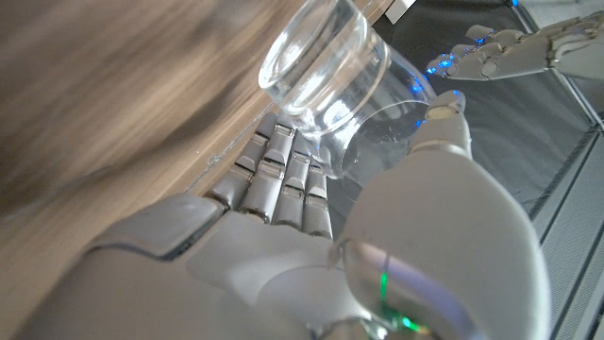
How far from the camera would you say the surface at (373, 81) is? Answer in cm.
10.5 cm
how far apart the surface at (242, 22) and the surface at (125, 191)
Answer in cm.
12.2 cm
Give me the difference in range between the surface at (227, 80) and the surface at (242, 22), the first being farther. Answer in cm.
3.5 cm
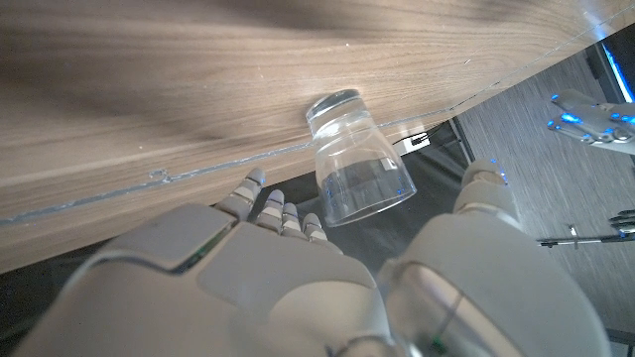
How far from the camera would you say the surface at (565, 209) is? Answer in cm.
144.1 cm
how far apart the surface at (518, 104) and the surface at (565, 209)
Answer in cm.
70.4 cm
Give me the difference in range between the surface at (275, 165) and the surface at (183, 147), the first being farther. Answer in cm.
19.3 cm
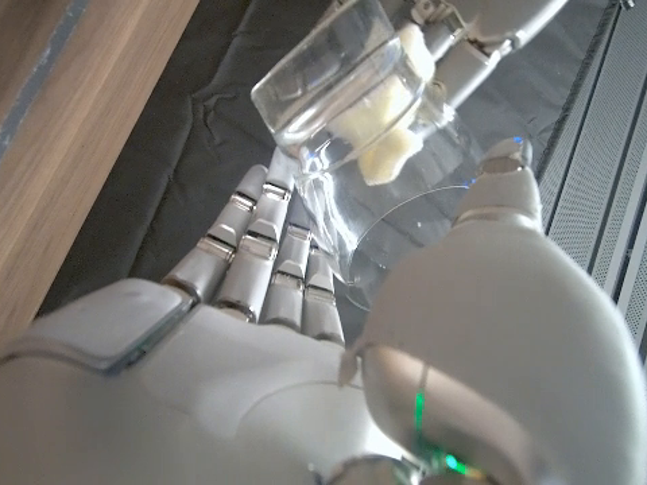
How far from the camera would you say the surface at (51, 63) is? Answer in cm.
21.0 cm
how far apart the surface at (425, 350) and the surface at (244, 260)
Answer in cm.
7.5 cm
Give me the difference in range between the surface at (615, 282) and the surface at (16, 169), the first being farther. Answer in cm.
93.6 cm
